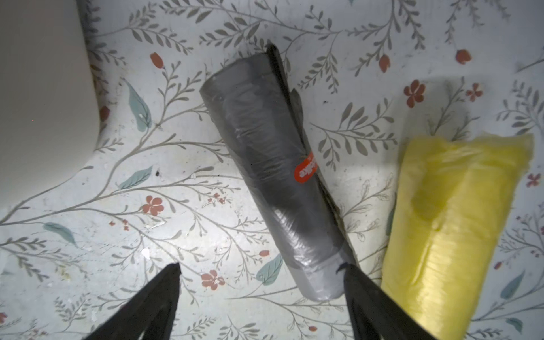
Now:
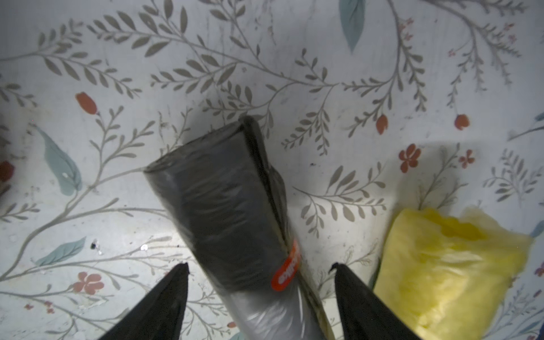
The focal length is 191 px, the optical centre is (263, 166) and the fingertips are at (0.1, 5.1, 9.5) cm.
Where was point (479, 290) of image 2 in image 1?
[482, 184]
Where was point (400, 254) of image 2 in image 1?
[410, 173]
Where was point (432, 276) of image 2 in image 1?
[437, 179]
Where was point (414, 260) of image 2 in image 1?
[422, 171]
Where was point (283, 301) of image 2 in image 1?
[305, 193]
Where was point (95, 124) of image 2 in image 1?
[161, 75]
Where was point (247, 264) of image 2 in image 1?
[274, 156]
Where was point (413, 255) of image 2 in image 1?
[421, 167]
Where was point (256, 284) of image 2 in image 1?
[282, 174]
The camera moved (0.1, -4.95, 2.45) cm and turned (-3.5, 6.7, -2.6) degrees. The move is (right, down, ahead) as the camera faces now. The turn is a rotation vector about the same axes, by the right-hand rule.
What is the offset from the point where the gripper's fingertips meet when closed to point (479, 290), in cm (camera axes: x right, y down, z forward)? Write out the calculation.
Same point in image 1: (482, 184)
Lens distortion: small
With the camera's turn undone = (482, 184) rotated by (3.5, -6.7, 2.6) degrees = (435, 179)
Parallax in y = 179 - 290 = -111 px
Pixels from centre = 179 - 166 = 13 px
Depth = (focal length * move down - pixels from centre * move ahead) / parallax = (191 * (-4.95) - 13 * 2.45) / (-111) = (-945.45 - 31.85) / (-111) = -977.3 / (-111) = 8.8 cm
Right of the camera ~ 10.0 cm
Down from the camera ~ 5.3 cm
From the fingertips = (right, down, depth) - fingertips = (10.0, 5.3, 8.8) - (0.1, 5.1, 9.5) = (9.9, 0.2, -0.7) cm
Is that point where the fingertips would close? no
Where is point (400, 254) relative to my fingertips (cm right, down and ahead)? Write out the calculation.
Same point in image 1: (410, 173)
Lens distortion: small
With the camera's turn undone = (410, 173) rotated by (3.5, -6.7, 2.6) degrees = (377, 167)
Parallax in y = 167 - 254 = -87 px
Pixels from centre = 167 - 166 = 1 px
Depth = (focal length * move down - pixels from centre * move ahead) / parallax = (191 * (-4.95) - 1 * 2.45) / (-87) = (-945.45 - 2.45) / (-87) = -947.9 / (-87) = 10.9 cm
Right of the camera ~ 7.8 cm
Down from the camera ~ 4.7 cm
From the fingertips = (right, down, depth) - fingertips = (7.8, 4.7, 10.9) - (0.1, 5.1, 9.5) = (7.7, -0.4, 1.4) cm
Is that point where the fingertips would close? no
